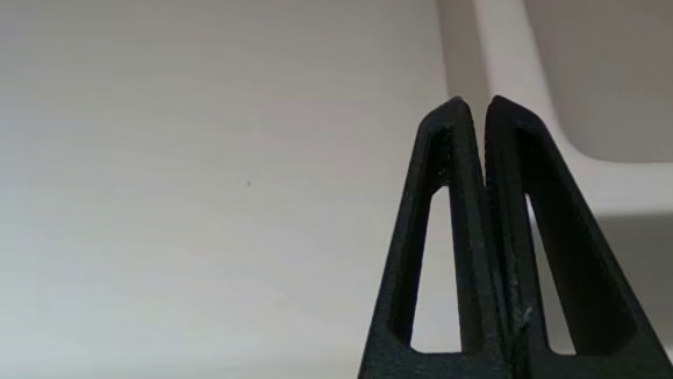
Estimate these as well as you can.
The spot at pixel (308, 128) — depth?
27.9 cm

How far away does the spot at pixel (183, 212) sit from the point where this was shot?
25.4 cm

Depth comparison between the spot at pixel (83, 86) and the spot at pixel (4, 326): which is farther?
The spot at pixel (83, 86)

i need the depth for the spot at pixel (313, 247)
23.8 cm

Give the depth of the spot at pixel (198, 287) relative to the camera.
23.1 cm

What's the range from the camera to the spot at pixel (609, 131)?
31.3 cm

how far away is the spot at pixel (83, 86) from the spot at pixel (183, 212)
8.6 cm

